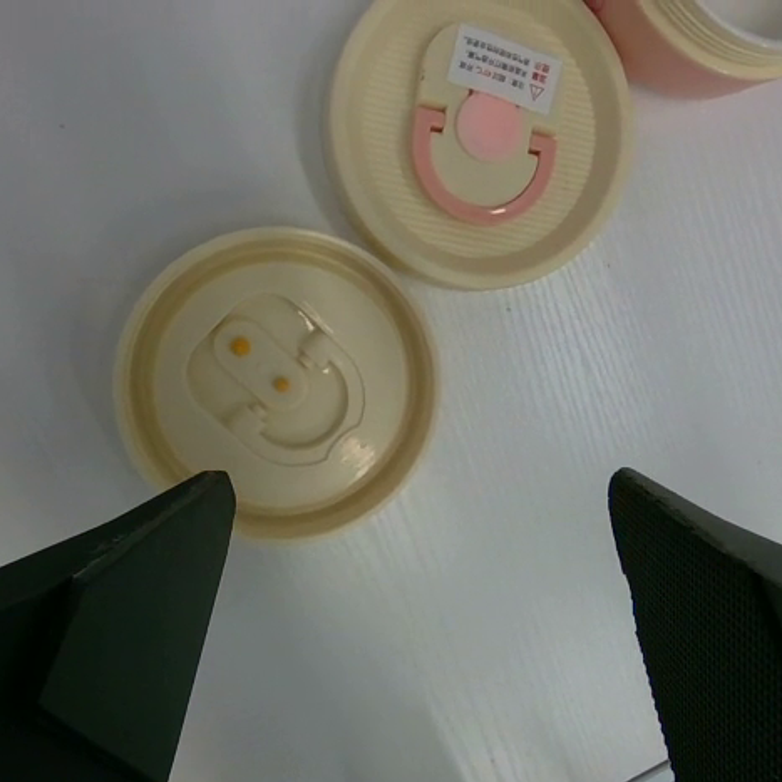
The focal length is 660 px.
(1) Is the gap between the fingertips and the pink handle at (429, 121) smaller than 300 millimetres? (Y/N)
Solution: Y
